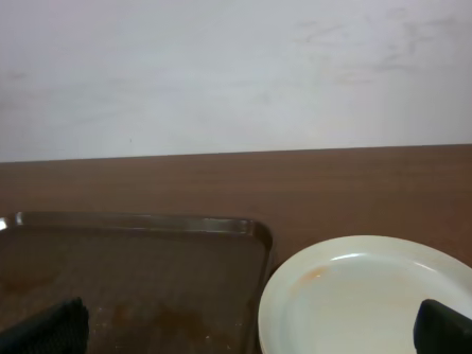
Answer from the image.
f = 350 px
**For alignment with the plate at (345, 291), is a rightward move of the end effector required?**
Yes.

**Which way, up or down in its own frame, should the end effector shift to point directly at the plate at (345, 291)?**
down

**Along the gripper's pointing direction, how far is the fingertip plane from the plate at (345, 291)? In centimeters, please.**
17.6

